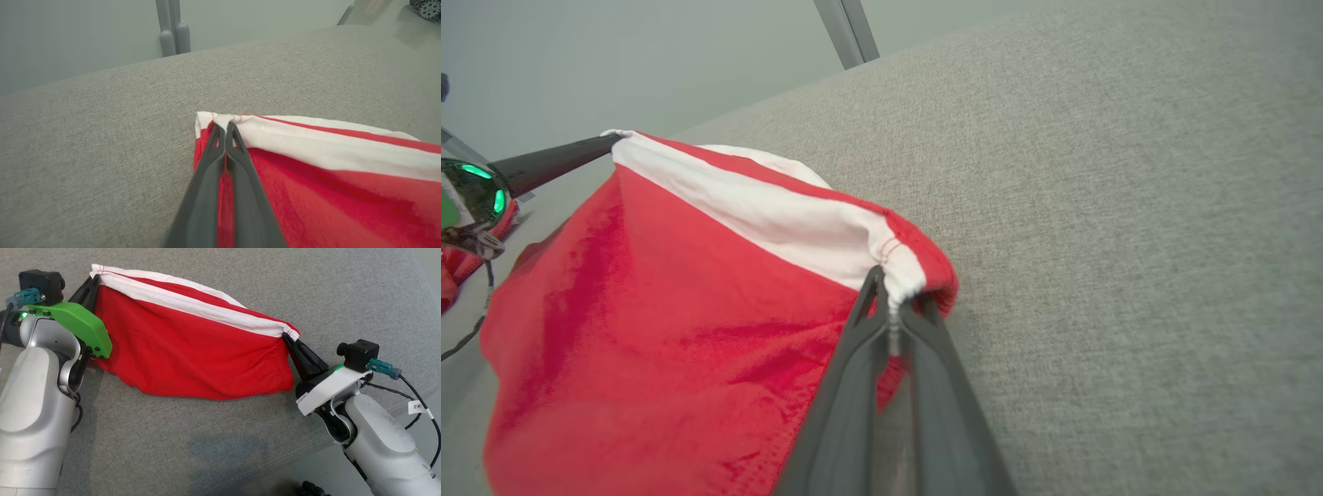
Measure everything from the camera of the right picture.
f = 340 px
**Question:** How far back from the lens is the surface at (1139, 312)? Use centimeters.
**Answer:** 9.5 centimeters

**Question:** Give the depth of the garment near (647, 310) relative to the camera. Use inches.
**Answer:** 6.0 inches

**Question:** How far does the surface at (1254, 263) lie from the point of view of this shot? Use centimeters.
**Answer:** 9.1 centimeters

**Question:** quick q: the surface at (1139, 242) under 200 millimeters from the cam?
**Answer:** yes

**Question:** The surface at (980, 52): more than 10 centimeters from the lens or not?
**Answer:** yes

